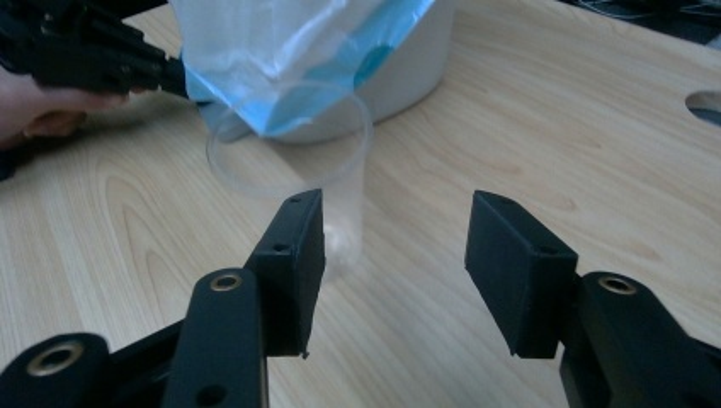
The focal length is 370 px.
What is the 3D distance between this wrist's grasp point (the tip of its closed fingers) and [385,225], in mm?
125

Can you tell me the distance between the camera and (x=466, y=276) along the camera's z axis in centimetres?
21.1

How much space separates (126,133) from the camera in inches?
12.33

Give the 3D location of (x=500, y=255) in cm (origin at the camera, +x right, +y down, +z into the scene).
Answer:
(3.3, 1.2, 8.7)

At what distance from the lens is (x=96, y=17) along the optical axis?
0.253 metres

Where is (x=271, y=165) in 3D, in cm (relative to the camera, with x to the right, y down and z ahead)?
(-6.6, -2.8, 27.6)

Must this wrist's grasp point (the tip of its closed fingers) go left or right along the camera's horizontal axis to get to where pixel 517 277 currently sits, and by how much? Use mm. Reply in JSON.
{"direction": "right", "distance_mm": 25}

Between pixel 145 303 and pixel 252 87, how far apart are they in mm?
139

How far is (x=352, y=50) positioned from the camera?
0.631 feet

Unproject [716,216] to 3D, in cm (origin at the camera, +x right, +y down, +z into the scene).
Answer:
(21.8, 0.8, 22.5)

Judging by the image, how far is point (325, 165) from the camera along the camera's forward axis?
0.899ft

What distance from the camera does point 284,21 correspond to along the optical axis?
6.79 inches

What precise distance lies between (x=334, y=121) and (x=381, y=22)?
0.091 meters

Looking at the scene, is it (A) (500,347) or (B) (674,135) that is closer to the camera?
(A) (500,347)

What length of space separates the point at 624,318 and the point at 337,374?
0.150 m

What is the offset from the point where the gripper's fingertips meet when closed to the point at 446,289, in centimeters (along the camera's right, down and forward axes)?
(4.0, 4.2, 9.5)

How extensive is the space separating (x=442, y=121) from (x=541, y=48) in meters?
0.148

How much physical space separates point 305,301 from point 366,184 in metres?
0.183

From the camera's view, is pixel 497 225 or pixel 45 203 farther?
pixel 45 203

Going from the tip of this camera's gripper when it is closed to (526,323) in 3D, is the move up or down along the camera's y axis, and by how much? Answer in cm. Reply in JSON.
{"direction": "down", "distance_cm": 1.9}

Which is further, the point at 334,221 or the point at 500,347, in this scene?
the point at 334,221

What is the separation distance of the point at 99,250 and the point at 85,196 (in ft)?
0.188

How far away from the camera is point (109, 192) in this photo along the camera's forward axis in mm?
271

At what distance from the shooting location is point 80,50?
23.7 centimetres

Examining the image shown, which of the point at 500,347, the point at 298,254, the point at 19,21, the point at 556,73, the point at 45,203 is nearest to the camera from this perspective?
the point at 298,254

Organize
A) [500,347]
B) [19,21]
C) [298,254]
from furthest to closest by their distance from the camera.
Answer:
[19,21] → [500,347] → [298,254]

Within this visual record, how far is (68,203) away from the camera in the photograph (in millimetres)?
267
